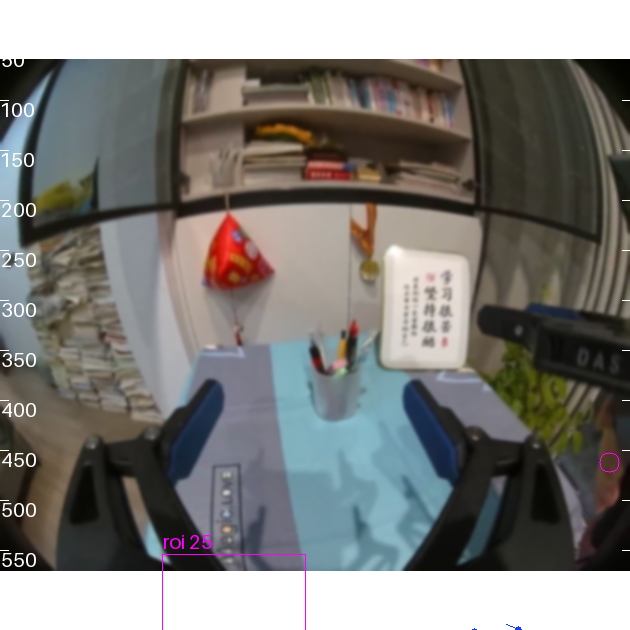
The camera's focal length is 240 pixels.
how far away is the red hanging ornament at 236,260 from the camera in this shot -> 0.533 m
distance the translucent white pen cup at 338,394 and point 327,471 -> 0.110 m
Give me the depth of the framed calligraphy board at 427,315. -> 0.444 m
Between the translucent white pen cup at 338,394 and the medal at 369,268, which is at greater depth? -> the medal
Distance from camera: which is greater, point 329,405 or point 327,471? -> point 329,405
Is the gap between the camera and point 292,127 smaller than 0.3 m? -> no
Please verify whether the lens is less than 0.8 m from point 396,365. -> yes
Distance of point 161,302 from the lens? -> 0.611 m
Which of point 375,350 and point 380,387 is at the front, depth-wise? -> point 380,387
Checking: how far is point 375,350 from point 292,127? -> 0.700 m
